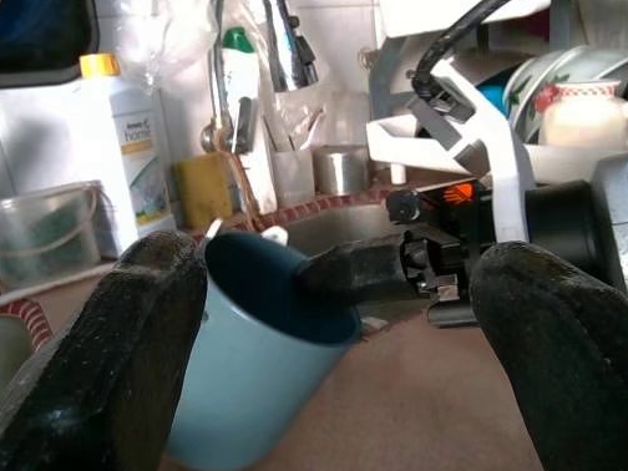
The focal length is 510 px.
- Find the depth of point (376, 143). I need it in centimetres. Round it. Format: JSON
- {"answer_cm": 74}
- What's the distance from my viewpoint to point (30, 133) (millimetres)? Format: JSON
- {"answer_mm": 561}
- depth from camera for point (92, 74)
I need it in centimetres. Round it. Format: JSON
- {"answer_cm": 53}
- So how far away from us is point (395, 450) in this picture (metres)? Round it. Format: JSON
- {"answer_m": 0.25}
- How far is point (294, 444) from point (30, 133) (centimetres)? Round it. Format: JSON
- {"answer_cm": 49}
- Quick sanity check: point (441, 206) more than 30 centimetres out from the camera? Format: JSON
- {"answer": false}
